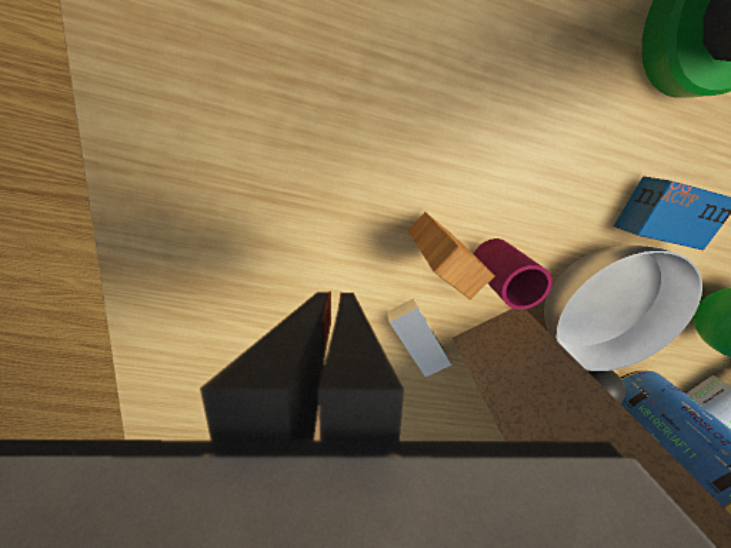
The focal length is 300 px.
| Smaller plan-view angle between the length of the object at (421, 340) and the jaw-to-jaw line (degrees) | 59 |
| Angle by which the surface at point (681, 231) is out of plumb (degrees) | 90 |
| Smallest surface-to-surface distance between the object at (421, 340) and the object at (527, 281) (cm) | 5.7 |
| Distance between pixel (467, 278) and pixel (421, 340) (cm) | 11.2 |
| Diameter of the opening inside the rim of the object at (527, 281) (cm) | 2.9 |
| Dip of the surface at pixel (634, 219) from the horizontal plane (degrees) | 90 |
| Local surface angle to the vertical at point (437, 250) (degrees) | 0 |
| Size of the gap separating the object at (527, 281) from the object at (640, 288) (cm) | 4.1 |
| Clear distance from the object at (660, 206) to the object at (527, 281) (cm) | 8.4 |
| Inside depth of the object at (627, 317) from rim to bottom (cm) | 2.7 |
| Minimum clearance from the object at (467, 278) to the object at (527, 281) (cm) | 2.6 |
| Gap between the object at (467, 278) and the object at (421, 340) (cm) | 4.6 |
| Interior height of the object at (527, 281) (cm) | 4.8 |
